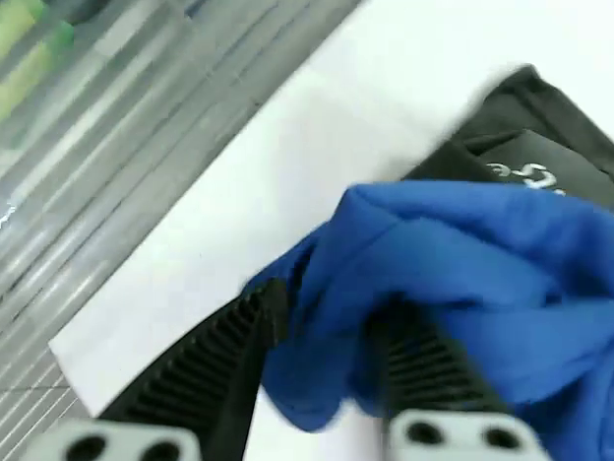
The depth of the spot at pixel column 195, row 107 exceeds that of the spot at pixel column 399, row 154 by 7.6 cm.
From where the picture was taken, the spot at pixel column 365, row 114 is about 30.8 cm away.
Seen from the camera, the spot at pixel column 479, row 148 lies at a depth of 23.4 cm.
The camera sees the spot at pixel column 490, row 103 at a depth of 26.9 cm.
